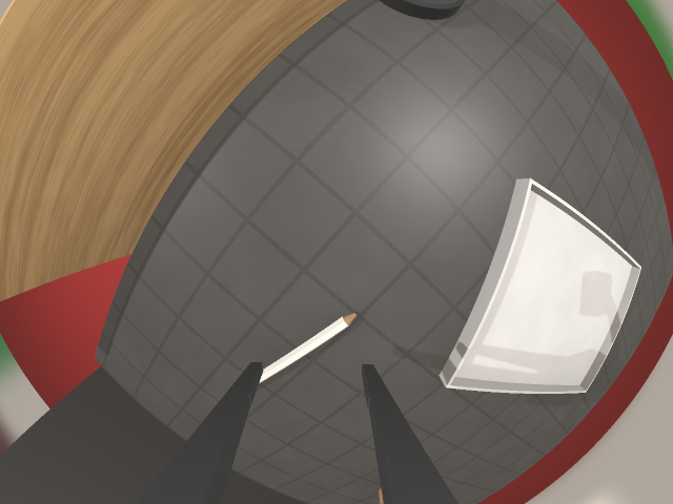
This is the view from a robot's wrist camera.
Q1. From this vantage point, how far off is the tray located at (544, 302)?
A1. Around 0.196 m.

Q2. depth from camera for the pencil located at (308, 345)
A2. 0.195 m.

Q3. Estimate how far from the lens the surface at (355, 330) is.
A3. About 0.201 m from the camera.

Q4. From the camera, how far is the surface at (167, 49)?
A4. Estimated at 0.185 m.

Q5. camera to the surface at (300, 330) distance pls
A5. 0.202 m.

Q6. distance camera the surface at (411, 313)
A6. Depth: 0.199 m.

